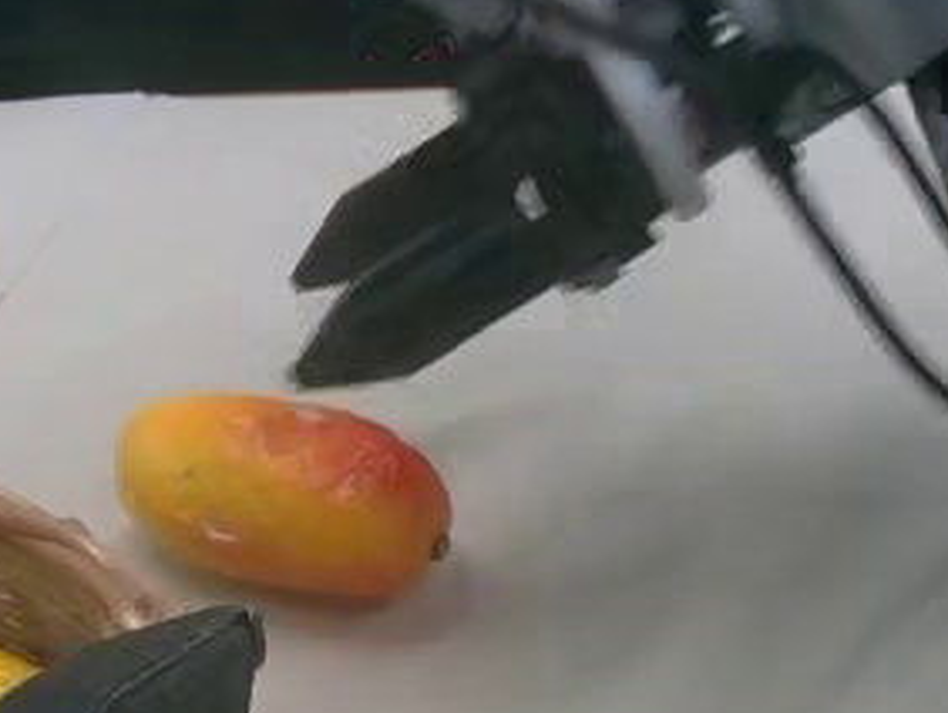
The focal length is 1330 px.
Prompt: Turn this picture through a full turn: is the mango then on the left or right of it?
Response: left

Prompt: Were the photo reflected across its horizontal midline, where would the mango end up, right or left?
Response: left

